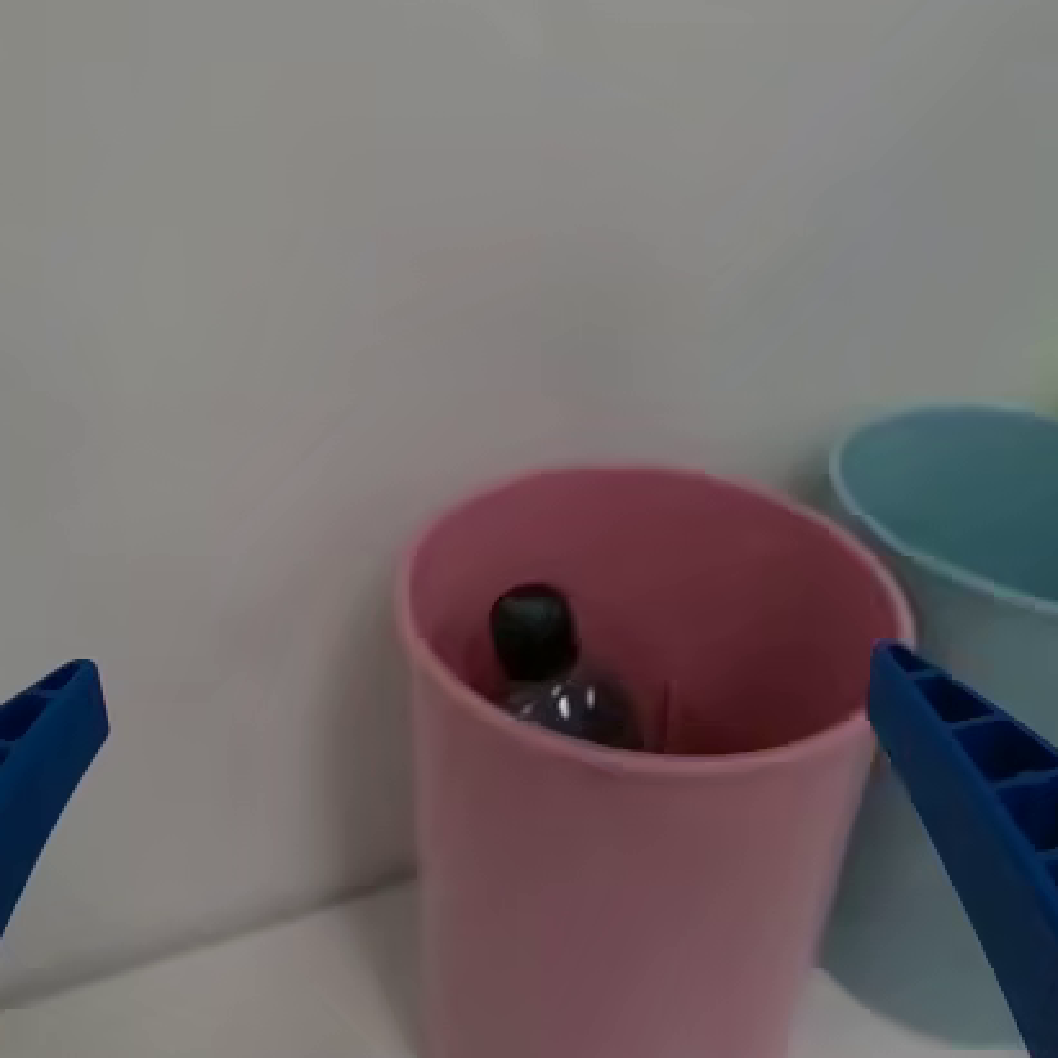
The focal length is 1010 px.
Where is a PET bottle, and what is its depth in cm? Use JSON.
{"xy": [557, 678], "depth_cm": 37.6}
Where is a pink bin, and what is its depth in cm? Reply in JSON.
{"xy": [626, 853], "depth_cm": 27.6}
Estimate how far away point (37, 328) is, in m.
0.325
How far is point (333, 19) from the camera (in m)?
0.322
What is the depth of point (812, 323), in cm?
43.3
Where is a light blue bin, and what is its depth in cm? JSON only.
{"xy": [992, 649], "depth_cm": 33.1}
